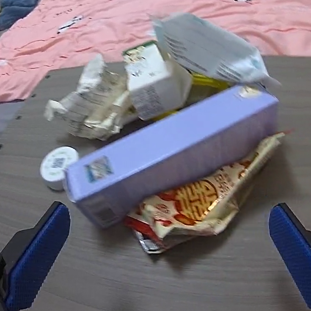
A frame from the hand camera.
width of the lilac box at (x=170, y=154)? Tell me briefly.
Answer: Looks like 47 mm.
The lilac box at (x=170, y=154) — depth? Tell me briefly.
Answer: 153 mm, roughly.
